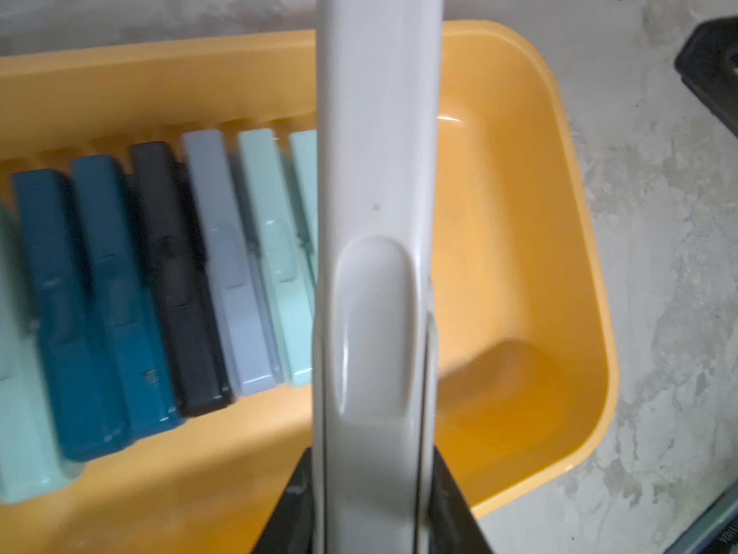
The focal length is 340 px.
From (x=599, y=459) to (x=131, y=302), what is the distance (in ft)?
1.18

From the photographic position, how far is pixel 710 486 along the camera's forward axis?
0.31m

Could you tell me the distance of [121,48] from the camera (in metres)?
0.14

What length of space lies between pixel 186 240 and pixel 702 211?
0.44 m

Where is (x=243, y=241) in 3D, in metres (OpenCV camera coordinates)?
(-0.068, -0.018, 0.185)

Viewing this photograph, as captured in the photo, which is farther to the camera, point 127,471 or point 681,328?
point 681,328

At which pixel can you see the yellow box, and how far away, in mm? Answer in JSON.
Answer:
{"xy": [505, 133], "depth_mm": 247}

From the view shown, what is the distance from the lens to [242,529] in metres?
0.20

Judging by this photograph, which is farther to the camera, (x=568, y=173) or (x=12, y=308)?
(x=568, y=173)

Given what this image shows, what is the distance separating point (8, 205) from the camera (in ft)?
0.56

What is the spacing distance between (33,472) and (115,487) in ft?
0.15

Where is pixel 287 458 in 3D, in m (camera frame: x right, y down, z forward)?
(-0.053, 0.111, 0.224)

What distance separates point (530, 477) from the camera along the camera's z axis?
187 mm

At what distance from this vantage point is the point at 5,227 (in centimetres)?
16.4

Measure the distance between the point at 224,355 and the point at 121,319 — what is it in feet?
0.17

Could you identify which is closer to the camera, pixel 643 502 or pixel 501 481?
pixel 501 481

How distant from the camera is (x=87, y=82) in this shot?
146 millimetres

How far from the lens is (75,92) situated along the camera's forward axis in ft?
0.49
